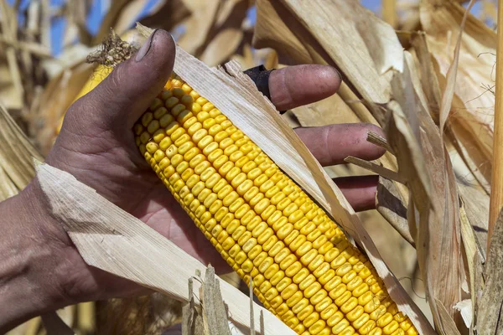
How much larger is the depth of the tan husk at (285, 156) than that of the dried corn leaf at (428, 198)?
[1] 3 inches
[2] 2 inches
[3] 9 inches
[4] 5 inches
[1] 3 inches
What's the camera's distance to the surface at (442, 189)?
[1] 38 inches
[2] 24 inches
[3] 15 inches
[3] 15 inches
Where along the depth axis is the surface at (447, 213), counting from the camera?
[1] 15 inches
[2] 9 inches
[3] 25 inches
[1] 15 inches
